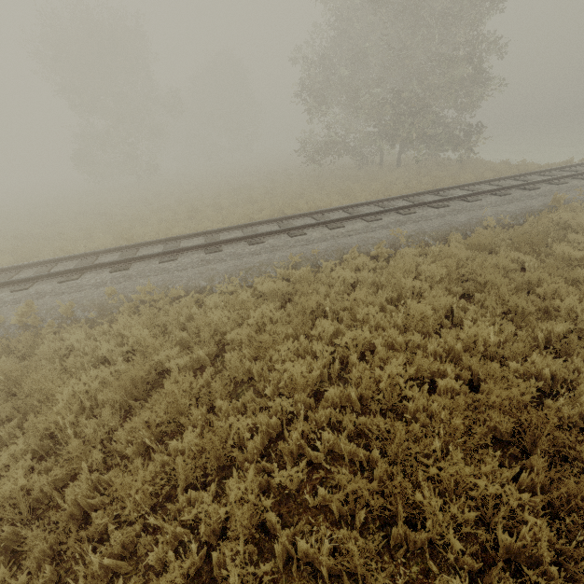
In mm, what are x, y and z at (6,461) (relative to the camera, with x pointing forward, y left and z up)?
(3927, 3764, -2238)

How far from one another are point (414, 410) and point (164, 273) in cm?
734

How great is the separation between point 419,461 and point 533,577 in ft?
4.03

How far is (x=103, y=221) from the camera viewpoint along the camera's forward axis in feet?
56.1

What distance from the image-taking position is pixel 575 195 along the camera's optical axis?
11101 millimetres

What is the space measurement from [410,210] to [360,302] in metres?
6.49

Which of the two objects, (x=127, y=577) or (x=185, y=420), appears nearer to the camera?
(x=127, y=577)

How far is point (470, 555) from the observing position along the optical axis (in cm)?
285

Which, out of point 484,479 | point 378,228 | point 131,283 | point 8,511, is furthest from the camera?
point 378,228

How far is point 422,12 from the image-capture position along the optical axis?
53.9 ft

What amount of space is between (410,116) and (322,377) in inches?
714

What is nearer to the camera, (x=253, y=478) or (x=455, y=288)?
(x=253, y=478)

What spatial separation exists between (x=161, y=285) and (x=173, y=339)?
247 centimetres

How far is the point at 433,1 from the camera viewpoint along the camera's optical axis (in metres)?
15.3

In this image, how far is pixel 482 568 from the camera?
275cm

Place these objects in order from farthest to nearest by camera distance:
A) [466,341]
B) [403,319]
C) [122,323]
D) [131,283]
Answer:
[131,283], [122,323], [403,319], [466,341]

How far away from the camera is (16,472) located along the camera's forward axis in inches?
149

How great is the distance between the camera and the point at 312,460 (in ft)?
12.5

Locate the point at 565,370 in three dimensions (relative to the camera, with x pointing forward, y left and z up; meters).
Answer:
(4.20, -3.84, -1.11)

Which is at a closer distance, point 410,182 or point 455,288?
point 455,288

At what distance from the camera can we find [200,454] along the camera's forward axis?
4.02 m
